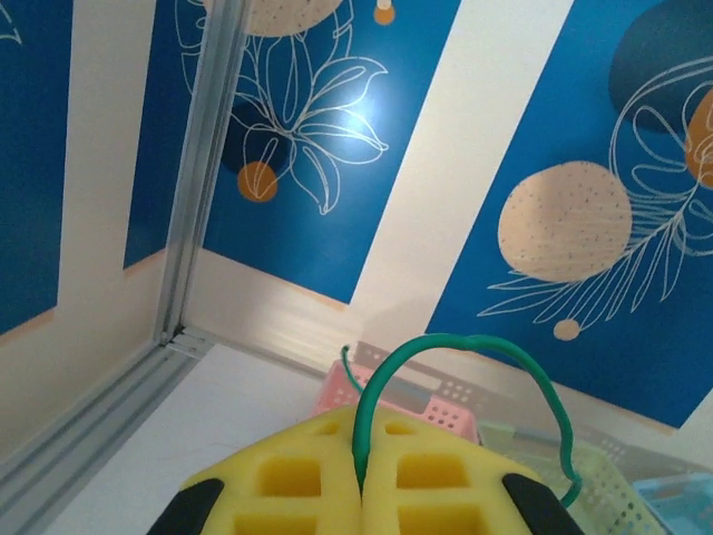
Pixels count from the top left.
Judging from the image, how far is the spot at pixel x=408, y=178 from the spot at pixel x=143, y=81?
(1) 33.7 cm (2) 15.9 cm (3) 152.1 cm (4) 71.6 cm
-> (1) 33.7 cm
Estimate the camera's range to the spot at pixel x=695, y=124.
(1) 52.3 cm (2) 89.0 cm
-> (1) 52.3 cm
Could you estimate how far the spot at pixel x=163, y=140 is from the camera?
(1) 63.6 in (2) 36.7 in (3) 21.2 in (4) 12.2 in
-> (3) 21.2 in
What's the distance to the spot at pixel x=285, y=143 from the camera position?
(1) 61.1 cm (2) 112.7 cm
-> (1) 61.1 cm
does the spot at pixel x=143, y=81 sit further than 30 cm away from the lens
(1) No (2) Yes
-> (2) Yes
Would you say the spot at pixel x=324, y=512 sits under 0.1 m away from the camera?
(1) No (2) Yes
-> (2) Yes
